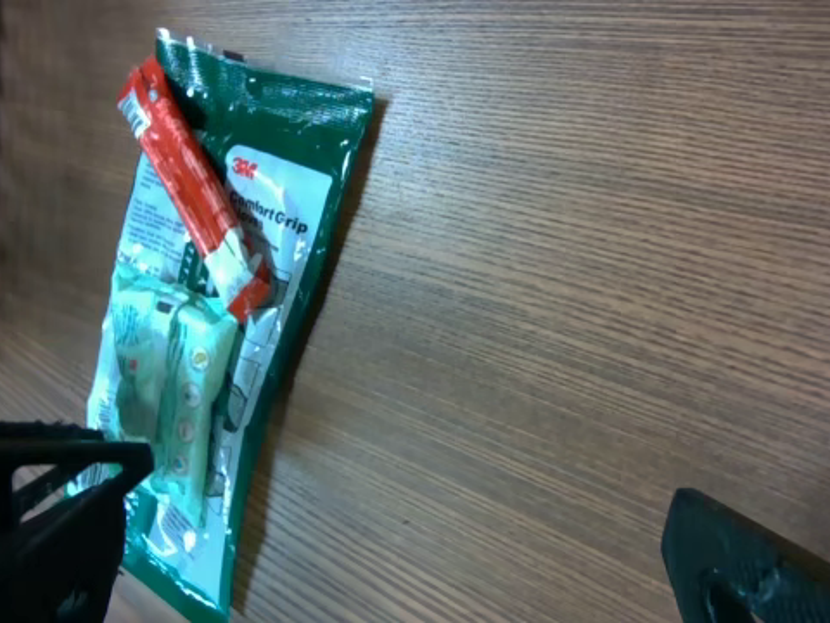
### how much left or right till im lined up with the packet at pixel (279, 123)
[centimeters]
left 5.5

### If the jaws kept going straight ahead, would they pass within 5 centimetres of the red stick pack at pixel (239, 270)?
no

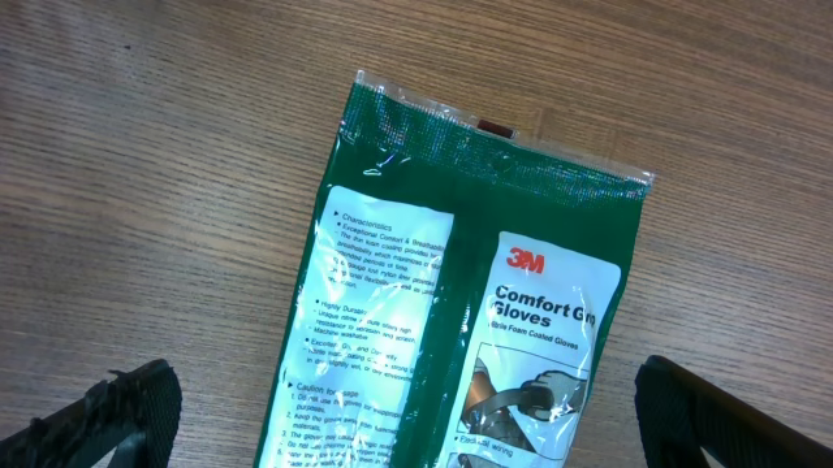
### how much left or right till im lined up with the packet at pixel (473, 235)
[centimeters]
right 2.3

